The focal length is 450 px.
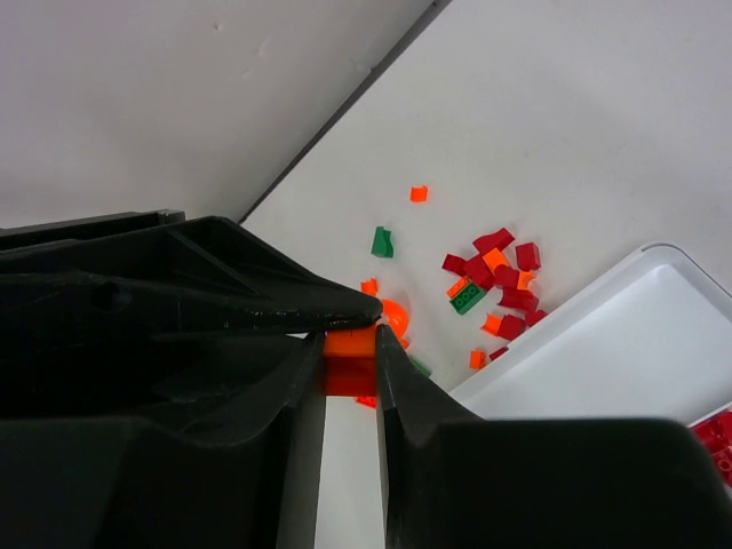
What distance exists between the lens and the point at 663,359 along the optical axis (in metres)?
0.31

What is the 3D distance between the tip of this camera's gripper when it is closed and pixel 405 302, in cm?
32.4

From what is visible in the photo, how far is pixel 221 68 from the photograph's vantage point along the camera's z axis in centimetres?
58.6

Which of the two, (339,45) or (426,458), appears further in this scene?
(339,45)

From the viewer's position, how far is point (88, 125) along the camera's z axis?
56.8cm

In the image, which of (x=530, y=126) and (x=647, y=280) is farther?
(x=530, y=126)

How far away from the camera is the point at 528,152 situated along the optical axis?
428 mm

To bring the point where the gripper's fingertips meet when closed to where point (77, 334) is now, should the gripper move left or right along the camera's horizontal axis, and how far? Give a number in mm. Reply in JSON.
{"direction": "left", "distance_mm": 74}

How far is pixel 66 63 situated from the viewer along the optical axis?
507mm

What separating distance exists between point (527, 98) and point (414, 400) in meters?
0.44

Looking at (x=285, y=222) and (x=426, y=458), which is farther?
(x=285, y=222)

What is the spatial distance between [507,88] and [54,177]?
1.915ft

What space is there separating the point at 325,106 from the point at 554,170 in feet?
1.34

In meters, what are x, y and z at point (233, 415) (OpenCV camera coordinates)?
(-0.023, 0.024, 0.078)

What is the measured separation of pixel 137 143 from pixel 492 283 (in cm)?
51.1

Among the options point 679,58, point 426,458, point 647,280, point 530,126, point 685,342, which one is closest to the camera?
point 426,458

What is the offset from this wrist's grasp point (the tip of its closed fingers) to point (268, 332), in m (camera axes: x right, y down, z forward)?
(-0.025, -0.002, -0.010)

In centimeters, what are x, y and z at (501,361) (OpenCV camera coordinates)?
(10.6, 6.7, 35.9)

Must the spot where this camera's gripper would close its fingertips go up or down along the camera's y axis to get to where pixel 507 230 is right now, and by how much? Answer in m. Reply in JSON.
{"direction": "up", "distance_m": 0.062}

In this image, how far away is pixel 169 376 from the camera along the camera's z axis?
141 millimetres

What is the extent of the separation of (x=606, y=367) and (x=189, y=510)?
356mm

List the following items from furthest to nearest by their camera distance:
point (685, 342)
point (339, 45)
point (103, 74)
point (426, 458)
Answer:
1. point (339, 45)
2. point (103, 74)
3. point (685, 342)
4. point (426, 458)

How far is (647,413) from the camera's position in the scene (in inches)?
12.28

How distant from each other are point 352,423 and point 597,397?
0.781ft

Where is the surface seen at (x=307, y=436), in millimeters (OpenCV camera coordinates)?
(-12, 31, 90)

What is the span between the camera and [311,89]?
26.24 inches

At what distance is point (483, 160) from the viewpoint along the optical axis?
1.502 feet
